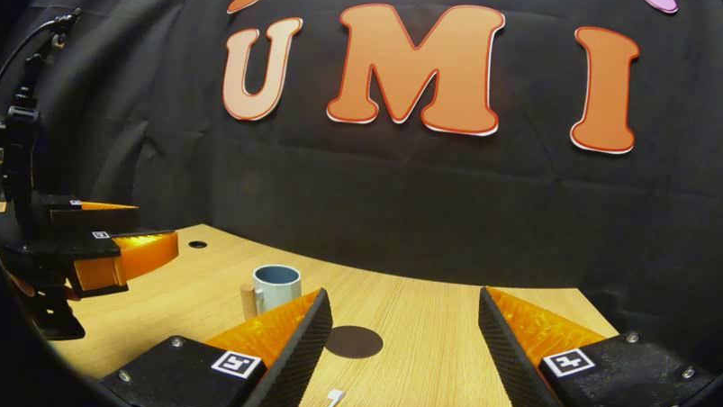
1. How far back from the lens is the spot at pixel (419, 375)?
The depth is 13.0 inches.
2. How far back from the lens is the spot at pixel (236, 58)?
The depth is 27.9 inches.
3. How far back from the lens is the spot at pixel (383, 98)?
The depth is 22.3 inches.
4. How far back from the lens is the spot at pixel (651, 185)?
The depth is 14.7 inches.
5. How far back from the lens is the spot at pixel (556, 150)?
The depth is 17.9 inches.
